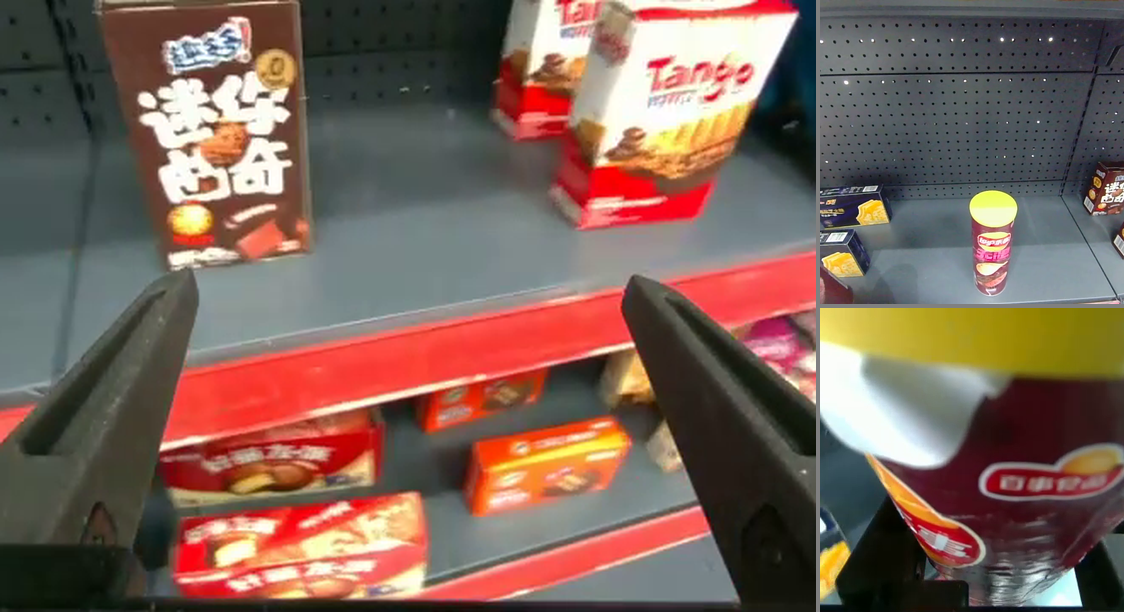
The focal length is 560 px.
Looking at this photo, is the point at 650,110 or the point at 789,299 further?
the point at 789,299

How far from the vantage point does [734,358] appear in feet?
0.325

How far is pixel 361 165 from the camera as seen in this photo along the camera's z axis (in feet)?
1.456

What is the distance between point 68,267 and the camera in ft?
1.094

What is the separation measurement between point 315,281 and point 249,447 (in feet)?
1.094

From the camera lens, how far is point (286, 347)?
295 millimetres

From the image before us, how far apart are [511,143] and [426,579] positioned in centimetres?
45.9

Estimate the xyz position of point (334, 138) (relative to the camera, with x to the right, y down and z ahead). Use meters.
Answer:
(-0.065, -0.144, 0.475)

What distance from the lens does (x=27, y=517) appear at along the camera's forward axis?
63mm

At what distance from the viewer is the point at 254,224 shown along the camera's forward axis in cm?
32.7

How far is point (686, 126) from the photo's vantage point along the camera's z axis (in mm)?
358

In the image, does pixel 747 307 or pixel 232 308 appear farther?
pixel 747 307

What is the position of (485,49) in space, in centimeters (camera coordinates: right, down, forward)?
(7.3, -24.6, 53.7)

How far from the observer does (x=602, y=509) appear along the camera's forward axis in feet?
2.247

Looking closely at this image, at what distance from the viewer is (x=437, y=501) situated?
2.189 feet

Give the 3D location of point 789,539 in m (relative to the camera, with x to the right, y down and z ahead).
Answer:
(0.051, 0.031, 0.077)

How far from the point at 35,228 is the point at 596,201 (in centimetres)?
37.9

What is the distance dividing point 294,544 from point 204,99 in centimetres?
40.0

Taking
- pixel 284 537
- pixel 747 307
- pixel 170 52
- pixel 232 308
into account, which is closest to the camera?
pixel 170 52

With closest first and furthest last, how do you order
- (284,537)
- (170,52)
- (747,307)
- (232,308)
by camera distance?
1. (170,52)
2. (232,308)
3. (747,307)
4. (284,537)

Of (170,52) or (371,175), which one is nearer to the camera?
(170,52)

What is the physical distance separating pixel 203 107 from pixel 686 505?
70.2 cm

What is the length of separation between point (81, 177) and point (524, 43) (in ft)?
1.190
